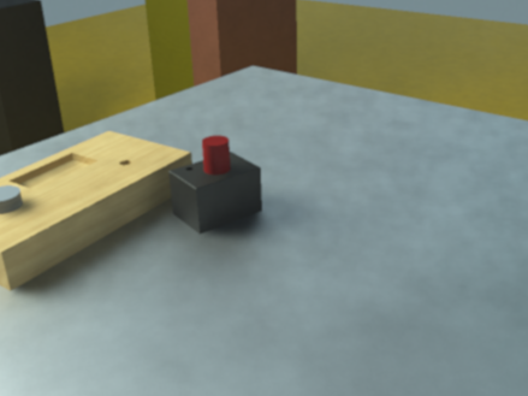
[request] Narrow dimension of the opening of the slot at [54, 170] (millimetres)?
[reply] 38
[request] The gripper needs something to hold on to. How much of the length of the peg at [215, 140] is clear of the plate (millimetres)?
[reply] 27
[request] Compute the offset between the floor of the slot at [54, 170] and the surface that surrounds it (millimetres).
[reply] 8
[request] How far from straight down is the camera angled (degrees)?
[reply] 63
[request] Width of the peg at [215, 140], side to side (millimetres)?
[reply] 23
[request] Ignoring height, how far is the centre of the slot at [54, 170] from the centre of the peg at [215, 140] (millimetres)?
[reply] 158
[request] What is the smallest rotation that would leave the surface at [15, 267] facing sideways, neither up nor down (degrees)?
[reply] 0
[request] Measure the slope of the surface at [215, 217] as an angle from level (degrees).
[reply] 90
